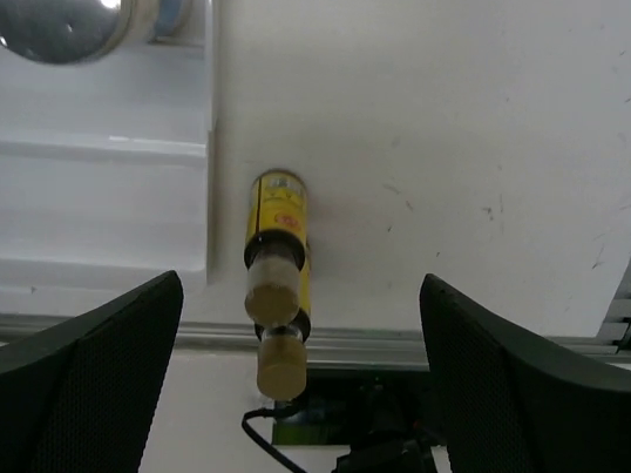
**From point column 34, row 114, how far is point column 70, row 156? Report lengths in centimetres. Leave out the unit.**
3.6

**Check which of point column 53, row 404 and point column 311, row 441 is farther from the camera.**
point column 311, row 441

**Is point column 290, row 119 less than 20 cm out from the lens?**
No

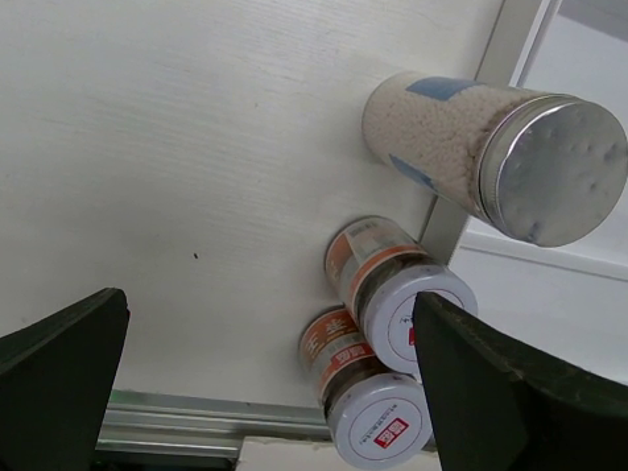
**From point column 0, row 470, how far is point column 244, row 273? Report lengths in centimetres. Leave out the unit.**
26.2

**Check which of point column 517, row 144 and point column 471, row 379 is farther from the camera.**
point column 517, row 144

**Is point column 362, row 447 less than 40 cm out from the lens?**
Yes

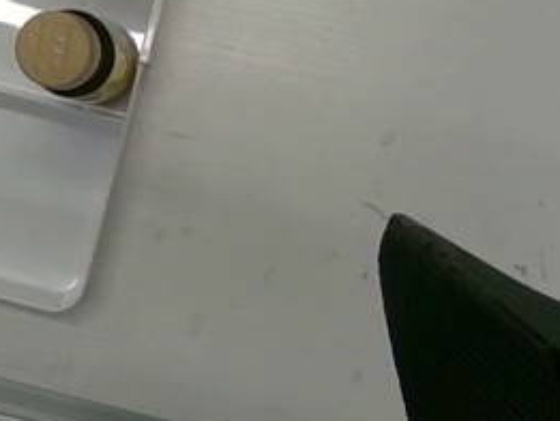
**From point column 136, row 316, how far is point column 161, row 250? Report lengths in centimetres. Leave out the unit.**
4.0

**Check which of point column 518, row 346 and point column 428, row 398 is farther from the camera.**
point column 428, row 398

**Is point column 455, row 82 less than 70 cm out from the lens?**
Yes

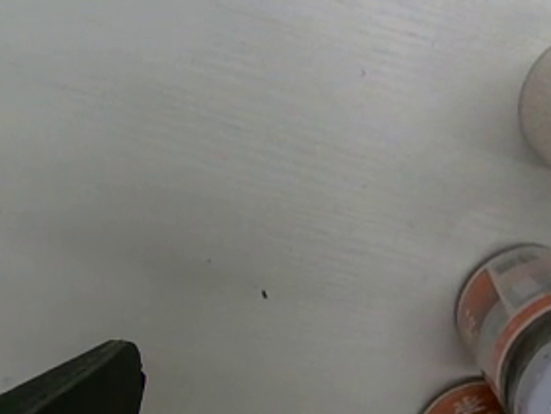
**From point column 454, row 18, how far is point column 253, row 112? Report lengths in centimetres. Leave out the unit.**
8.8

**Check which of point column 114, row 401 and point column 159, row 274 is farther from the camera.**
point column 159, row 274

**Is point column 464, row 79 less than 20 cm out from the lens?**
No

